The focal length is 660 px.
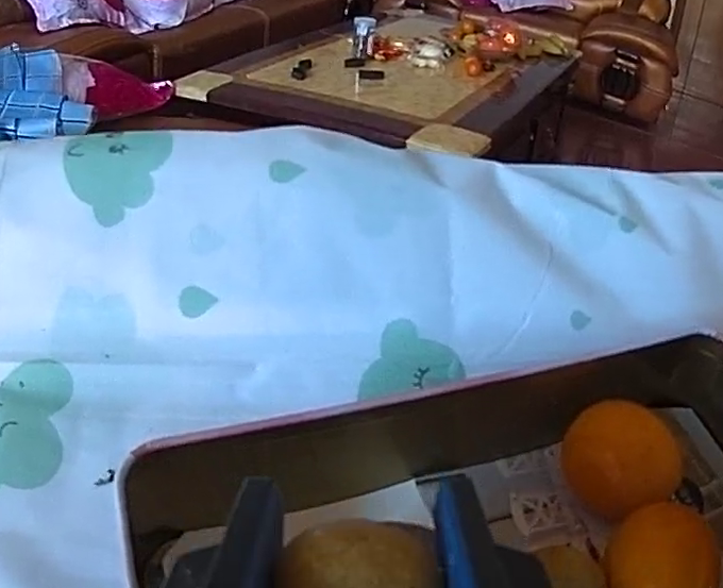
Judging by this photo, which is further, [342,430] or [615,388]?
[615,388]

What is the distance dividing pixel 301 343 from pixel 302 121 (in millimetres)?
1209

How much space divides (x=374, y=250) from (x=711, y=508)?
0.15m

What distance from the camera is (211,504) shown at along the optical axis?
17.0cm

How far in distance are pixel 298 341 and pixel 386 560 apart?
140mm

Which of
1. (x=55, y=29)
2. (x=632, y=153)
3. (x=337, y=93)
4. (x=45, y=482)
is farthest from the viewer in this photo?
(x=632, y=153)

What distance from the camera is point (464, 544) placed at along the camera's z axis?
0.10m

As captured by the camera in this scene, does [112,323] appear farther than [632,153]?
No

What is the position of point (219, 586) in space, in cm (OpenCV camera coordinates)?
(-2.0, 4.1, 8.3)

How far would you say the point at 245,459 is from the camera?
161 millimetres

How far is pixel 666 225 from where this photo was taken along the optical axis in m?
0.26

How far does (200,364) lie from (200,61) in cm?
223.2

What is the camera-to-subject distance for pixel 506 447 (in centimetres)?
20.6

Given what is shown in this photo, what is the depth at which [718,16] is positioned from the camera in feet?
11.06

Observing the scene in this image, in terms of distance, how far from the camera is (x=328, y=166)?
24.6 cm

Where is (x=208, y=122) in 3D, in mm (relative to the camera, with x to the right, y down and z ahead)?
(-346, -392, 1422)

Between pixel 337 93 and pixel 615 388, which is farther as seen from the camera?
pixel 337 93

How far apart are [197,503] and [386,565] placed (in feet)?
0.29

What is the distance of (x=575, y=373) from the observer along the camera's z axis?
0.628ft

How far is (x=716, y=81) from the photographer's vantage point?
3.58m

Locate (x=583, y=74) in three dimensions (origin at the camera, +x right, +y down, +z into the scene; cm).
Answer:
(105.2, -105.5, 286.1)

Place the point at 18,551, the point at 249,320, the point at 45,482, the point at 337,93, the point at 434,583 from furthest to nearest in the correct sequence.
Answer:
1. the point at 337,93
2. the point at 249,320
3. the point at 45,482
4. the point at 18,551
5. the point at 434,583

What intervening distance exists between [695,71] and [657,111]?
46.36 inches
